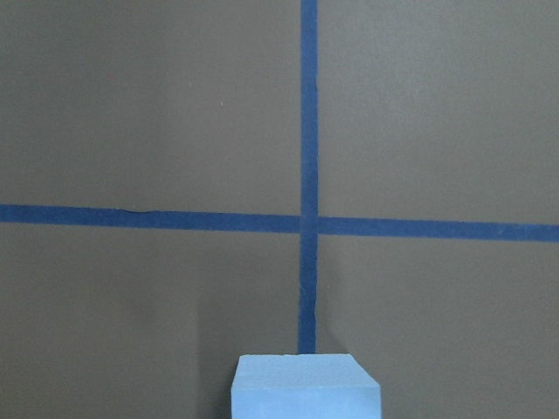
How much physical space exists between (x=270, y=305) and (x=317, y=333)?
29 millimetres

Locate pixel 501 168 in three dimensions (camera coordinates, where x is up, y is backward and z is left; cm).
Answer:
(2.5, -23.2, -12.8)

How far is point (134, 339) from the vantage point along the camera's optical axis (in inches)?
8.45

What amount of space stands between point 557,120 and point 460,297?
0.392ft

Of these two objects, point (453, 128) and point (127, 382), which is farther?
point (453, 128)

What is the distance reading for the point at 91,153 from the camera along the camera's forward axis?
226mm

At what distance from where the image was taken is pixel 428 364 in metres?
0.218

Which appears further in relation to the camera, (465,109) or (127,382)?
(465,109)

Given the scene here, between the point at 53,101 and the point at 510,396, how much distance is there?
0.985 ft

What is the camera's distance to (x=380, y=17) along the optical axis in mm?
240

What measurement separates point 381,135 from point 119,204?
152mm

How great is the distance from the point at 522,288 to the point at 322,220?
0.117m

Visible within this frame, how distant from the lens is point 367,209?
22.7 cm

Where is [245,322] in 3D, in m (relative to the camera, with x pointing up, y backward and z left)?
(-0.060, -0.218, 0.018)

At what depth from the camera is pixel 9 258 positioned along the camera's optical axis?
0.218m

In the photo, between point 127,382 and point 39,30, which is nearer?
point 127,382

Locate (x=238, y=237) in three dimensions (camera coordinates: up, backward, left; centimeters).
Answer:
(-1.5, -22.3, 2.3)

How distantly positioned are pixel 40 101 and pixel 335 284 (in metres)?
0.194

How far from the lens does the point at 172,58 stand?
23.3cm

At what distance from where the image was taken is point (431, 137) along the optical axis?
233mm

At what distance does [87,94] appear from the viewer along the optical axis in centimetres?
22.9
